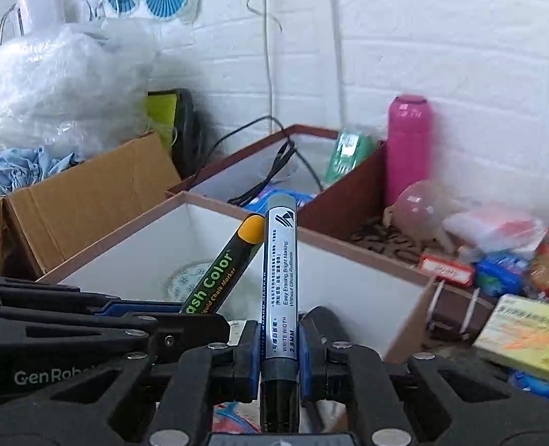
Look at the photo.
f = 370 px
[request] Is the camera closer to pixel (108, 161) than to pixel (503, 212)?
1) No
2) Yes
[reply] 1
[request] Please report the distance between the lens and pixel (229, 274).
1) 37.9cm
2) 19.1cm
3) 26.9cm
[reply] 2
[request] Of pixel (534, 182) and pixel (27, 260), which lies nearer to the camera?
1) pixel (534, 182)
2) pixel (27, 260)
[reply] 1
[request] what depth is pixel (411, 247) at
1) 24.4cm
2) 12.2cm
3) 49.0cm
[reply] 3
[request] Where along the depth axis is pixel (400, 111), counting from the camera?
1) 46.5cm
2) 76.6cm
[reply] 1
